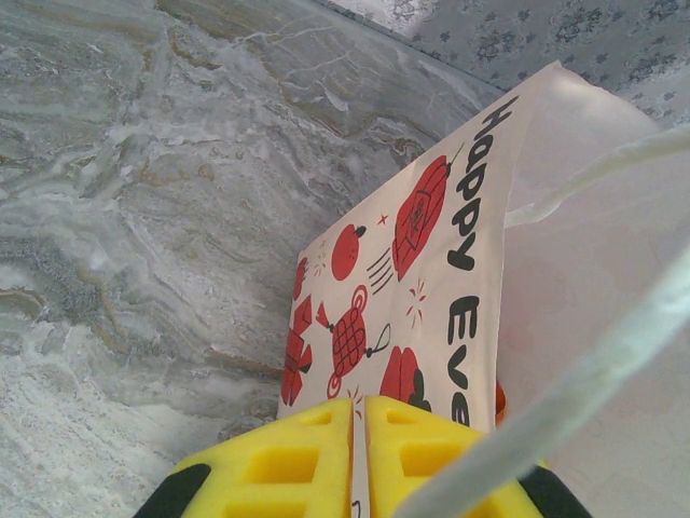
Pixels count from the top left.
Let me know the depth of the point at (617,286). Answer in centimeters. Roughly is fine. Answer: I'd estimate 24 centimeters.
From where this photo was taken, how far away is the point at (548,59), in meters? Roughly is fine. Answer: The depth is 0.50 meters.
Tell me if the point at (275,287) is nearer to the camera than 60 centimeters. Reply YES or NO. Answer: YES
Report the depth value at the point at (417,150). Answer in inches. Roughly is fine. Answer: Approximately 18 inches.
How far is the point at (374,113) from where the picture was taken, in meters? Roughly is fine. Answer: Roughly 0.45 meters.
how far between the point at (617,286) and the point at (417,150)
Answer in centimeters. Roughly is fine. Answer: That's roughly 26 centimeters.
